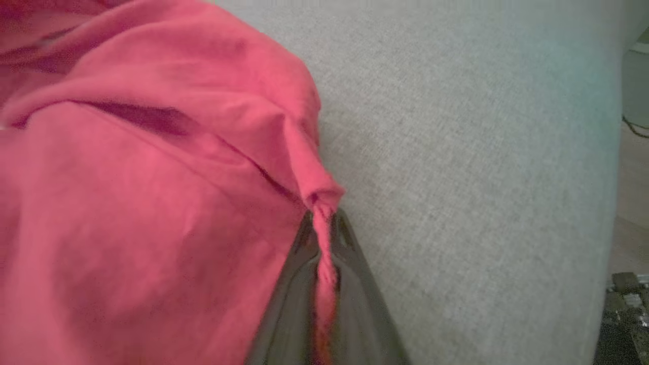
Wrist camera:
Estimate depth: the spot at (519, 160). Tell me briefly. That's 123 millimeters.
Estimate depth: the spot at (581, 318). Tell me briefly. That's 95 millimeters.
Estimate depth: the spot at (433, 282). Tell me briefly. That's 95 millimeters.
